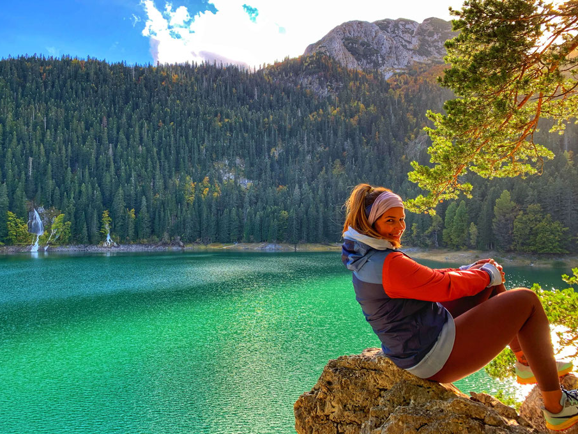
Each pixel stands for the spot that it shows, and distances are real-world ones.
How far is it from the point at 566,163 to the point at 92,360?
68310 millimetres

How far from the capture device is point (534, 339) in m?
2.33

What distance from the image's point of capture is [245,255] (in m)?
64.2

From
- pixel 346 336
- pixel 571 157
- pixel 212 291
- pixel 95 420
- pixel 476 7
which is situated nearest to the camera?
pixel 476 7

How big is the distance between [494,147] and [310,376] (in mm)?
8891

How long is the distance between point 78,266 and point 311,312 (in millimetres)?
36883

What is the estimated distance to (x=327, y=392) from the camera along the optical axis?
3.37 m

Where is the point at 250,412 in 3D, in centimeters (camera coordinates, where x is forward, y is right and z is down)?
(943, -102, 511)

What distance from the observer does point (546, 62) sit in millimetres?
4864

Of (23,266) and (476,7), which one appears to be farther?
(23,266)

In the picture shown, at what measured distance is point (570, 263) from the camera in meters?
41.8

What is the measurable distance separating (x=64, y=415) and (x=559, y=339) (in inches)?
431

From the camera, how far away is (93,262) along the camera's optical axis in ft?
166

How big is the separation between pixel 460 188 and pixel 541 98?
2.16 meters

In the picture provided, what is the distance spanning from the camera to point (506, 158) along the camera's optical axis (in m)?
6.25

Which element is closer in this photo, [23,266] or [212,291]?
[212,291]

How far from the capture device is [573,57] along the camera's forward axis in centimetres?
504

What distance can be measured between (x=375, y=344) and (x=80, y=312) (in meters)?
16.4

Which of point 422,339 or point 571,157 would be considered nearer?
point 422,339

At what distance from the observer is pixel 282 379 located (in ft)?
37.6

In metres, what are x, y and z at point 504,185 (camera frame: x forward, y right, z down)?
(57.01, 33.95, -4.92)

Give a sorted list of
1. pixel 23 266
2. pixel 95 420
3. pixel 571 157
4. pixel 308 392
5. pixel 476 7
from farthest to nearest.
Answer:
pixel 571 157 → pixel 23 266 → pixel 95 420 → pixel 476 7 → pixel 308 392

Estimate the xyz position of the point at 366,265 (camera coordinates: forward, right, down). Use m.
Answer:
(2.41, 0.52, 0.32)
